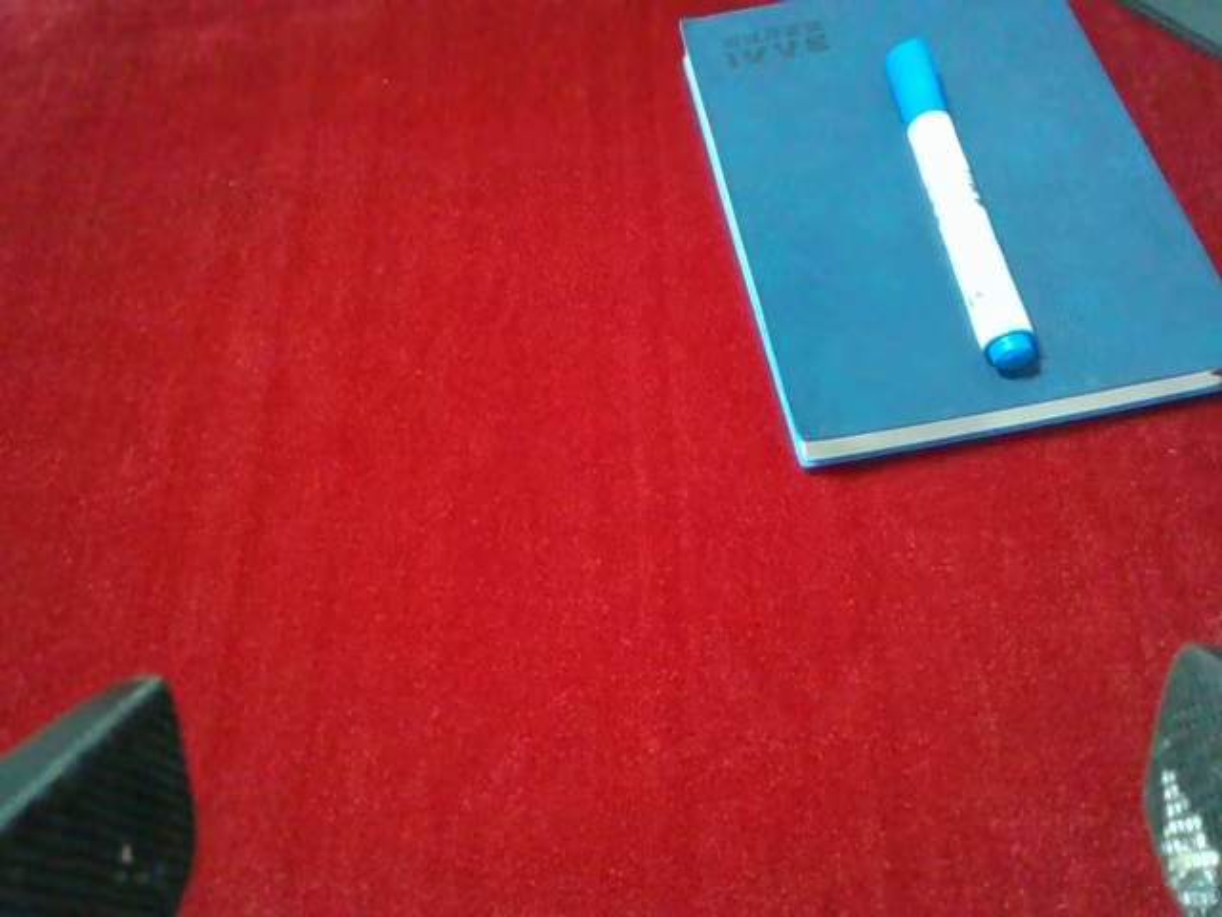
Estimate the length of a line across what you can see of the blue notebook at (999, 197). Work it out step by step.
Physical size: about 15.4 cm
Edge pixels: (735, 248), (1157, 167)
Size in pixels = sqrt((1157 - 735)^2 + (248 - 167)^2) = 430 px
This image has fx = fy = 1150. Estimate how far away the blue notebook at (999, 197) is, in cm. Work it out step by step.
Distance from the camera = focal length * physical size / size in pixels = 1150 * 15.4 / 430 = 41.2 cm
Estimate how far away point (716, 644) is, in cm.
35.9
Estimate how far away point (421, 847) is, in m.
0.335
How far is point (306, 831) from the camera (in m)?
0.120
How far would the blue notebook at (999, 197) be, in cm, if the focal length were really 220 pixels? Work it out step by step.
Distance from the camera = focal length * physical size / size in pixels = 220 * 15.4 / 430 = 7.9 cm
